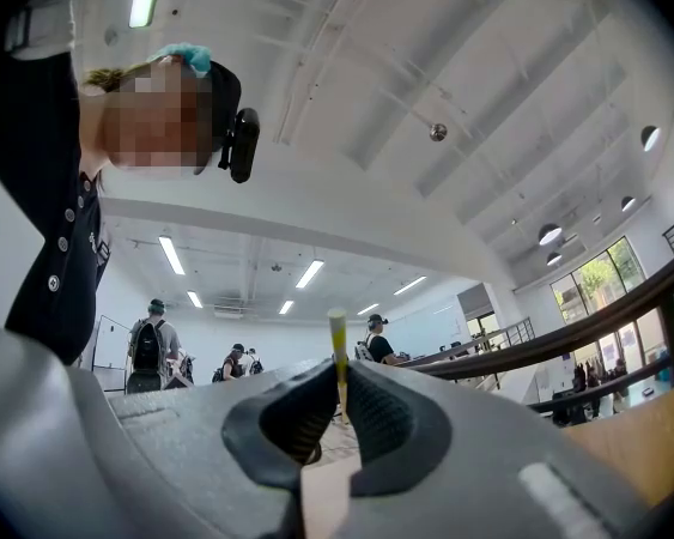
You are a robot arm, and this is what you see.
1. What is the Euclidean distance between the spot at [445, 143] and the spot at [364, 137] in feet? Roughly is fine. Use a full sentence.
Between the spot at [445, 143] and the spot at [364, 137], the distance is 5 feet.
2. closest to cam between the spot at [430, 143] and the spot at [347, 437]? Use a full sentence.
In this photo, of the spot at [430, 143] and the spot at [347, 437], the one closer to the camera is the spot at [347, 437].
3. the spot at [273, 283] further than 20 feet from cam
nope
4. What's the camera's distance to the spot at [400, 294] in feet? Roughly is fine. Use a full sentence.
The spot at [400, 294] lies at roughly 18 feet from the camera.
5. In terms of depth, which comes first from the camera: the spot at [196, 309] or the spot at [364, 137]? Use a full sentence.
Between the spot at [364, 137] and the spot at [196, 309], the nearer to the camera turns out to be the spot at [364, 137].
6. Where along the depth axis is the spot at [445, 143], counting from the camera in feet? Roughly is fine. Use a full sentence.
The distance between the lens and the spot at [445, 143] is 8 feet.
